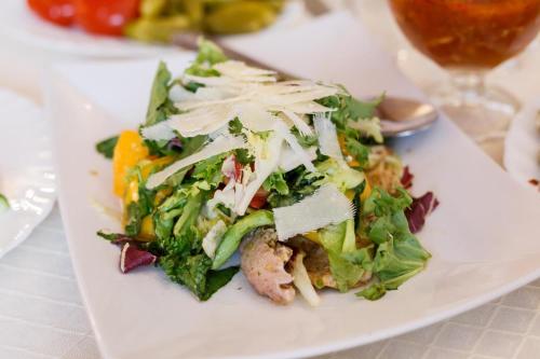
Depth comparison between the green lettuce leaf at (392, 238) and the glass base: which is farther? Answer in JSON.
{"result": "glass base"}

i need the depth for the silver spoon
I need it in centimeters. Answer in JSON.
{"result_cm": 67.6}

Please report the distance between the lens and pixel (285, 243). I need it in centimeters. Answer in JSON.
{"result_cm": 56.1}

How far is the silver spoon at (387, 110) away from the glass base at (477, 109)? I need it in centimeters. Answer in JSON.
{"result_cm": 8.2}

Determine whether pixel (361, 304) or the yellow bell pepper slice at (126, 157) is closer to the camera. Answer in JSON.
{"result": "pixel (361, 304)"}

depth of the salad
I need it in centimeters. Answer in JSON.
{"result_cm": 56.0}

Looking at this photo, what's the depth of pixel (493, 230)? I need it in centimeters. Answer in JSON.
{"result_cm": 56.3}

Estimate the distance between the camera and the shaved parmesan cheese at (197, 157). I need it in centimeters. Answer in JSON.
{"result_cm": 57.0}

